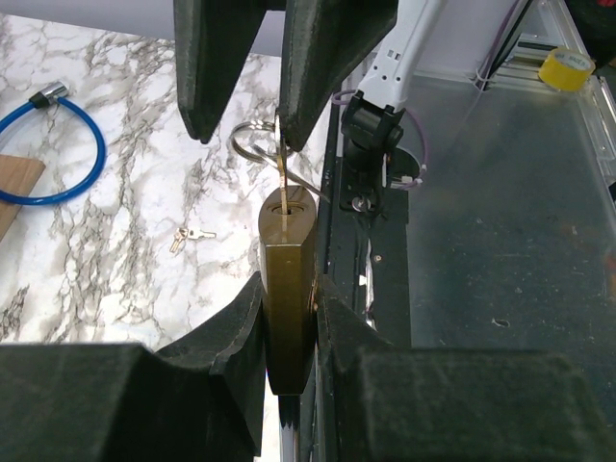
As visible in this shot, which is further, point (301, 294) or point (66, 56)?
point (66, 56)

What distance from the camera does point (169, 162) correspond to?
24.68 inches

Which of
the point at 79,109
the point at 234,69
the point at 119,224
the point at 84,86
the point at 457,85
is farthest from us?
the point at 457,85

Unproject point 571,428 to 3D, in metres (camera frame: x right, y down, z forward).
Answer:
(0.021, 0.016, 0.031)

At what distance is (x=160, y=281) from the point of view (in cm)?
52.6

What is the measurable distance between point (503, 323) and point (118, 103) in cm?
74.2

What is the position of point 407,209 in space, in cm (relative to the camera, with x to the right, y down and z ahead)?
(16.1, -4.4, 62.4)

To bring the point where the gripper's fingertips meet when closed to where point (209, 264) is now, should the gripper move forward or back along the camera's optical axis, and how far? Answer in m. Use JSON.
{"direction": "forward", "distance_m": 0.396}

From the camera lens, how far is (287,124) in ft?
0.314

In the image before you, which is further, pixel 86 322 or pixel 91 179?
pixel 91 179

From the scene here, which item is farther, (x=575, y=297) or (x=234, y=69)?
(x=575, y=297)

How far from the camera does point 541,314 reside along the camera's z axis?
0.557 meters

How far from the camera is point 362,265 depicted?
0.568m

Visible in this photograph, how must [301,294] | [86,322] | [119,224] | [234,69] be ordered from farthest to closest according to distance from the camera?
[119,224], [86,322], [234,69], [301,294]

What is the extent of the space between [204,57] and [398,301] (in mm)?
494

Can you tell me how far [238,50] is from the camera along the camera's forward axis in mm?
119

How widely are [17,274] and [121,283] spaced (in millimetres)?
140

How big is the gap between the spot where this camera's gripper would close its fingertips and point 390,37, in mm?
431

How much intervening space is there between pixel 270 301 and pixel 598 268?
70.1 centimetres

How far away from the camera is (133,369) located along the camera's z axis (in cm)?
3.2

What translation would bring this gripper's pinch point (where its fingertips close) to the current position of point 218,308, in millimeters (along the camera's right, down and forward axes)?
(-120, 81, 366)

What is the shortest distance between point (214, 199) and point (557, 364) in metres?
0.595

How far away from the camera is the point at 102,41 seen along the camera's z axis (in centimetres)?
75.6

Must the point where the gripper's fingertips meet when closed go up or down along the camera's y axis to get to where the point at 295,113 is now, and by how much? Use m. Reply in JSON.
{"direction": "up", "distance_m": 0.049}

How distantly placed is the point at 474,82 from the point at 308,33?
2.743ft

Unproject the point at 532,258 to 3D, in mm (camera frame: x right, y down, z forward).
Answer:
(358, 37, 602)

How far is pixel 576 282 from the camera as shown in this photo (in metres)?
0.589
